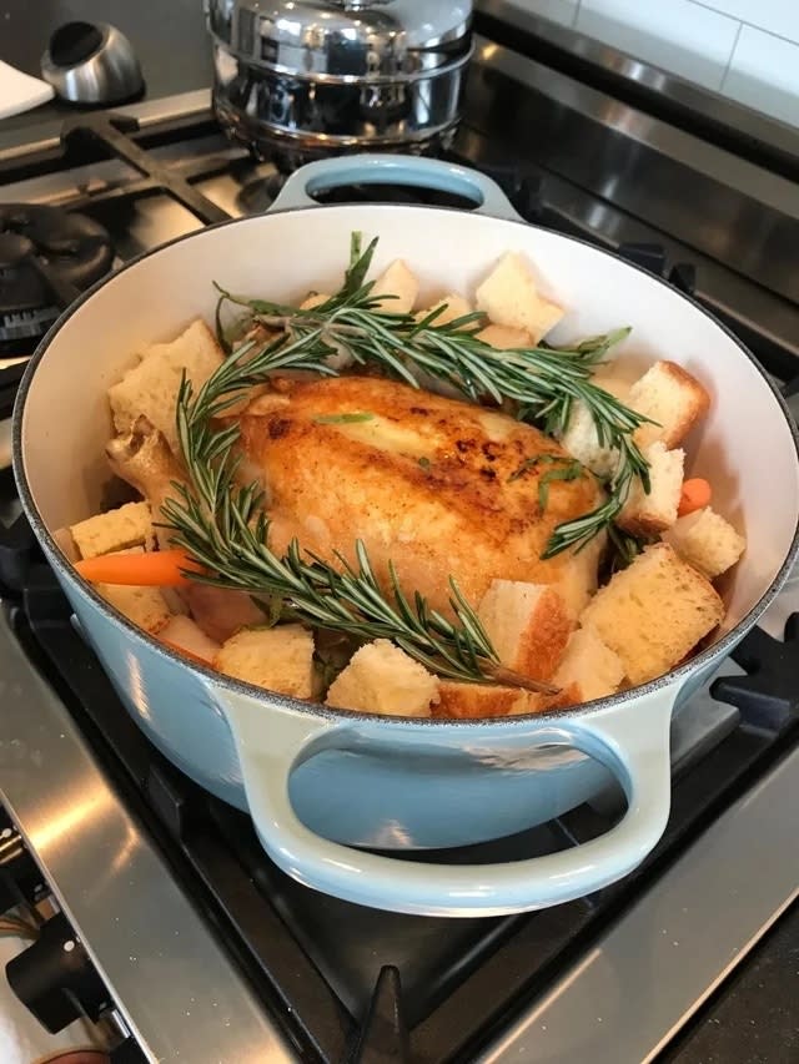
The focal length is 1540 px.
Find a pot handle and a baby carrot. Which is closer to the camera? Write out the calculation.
Pot handle: at (457, 882), depth ≈ 46.7 cm
Baby carrot: at (139, 568), depth ≈ 57.4 cm
Depths: 46.7 < 57.4
Answer: pot handle
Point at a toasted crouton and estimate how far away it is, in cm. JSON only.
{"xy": [653, 613], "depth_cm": 58.1}
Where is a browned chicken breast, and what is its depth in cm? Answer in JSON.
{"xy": [413, 484], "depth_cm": 59.8}
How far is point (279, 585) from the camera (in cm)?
57.0
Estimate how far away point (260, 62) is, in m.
0.781
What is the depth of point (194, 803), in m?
0.569
